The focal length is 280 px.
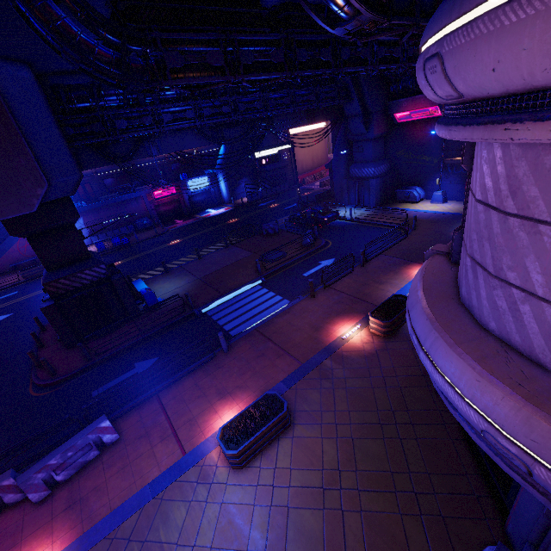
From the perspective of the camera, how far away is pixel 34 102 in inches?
463

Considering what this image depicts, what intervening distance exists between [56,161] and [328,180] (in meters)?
35.5

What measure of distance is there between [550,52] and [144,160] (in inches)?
1830

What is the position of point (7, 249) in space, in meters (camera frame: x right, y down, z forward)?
(-29.52, -2.89, 30.33)

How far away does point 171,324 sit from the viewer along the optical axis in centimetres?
1546

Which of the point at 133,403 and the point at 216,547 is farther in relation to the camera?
the point at 133,403

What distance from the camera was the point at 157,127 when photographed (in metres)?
15.4

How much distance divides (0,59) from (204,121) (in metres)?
8.79

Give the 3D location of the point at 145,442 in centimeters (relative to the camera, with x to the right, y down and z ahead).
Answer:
(-437, 558, 923)

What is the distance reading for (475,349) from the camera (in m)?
4.36

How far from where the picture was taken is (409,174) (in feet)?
88.3

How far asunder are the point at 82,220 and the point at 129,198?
6.16m

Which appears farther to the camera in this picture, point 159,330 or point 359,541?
point 159,330

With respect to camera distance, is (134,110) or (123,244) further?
(123,244)

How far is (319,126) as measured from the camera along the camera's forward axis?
51312mm

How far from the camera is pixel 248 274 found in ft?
62.9

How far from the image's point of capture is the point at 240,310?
15656 mm

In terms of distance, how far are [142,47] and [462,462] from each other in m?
13.9

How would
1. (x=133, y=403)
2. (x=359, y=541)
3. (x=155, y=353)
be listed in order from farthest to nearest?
(x=155, y=353) > (x=133, y=403) > (x=359, y=541)

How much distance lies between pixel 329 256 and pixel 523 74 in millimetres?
17287

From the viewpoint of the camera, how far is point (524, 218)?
3621 millimetres

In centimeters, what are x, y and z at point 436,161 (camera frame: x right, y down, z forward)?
(1434, -1019, 2461)

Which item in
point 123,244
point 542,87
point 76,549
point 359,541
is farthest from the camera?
point 123,244
